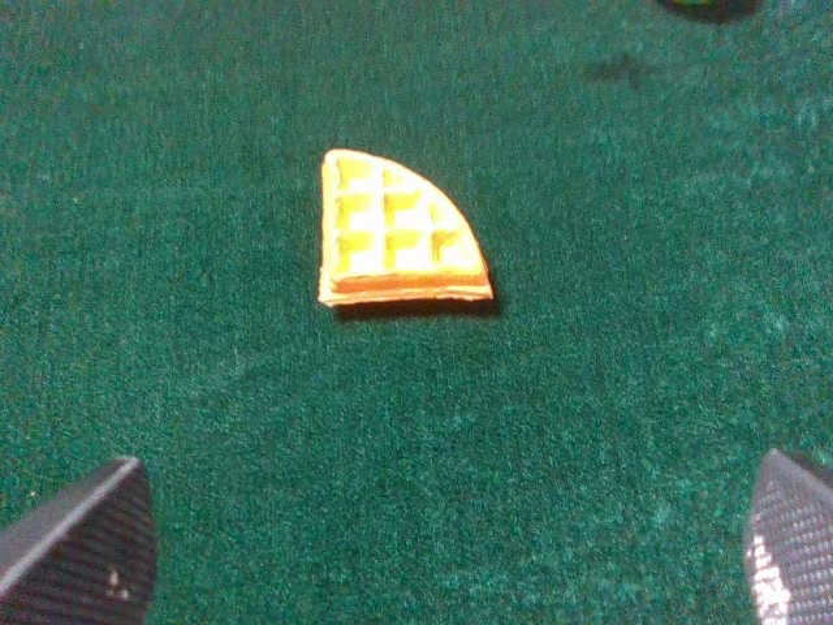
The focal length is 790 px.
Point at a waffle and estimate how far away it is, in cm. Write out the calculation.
Location: (400, 244)
Endpoints: (323, 227), (469, 227)
Apparent span = 469 − 323 = 146 px
True span ≈ 7.3 cm
Distance = focal length × true span ÷ apparent span = 790 × 7.3 ÷ 146 = 39.5 cm
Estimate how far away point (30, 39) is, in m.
0.486
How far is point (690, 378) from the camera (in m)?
0.397
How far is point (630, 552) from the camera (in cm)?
36.3
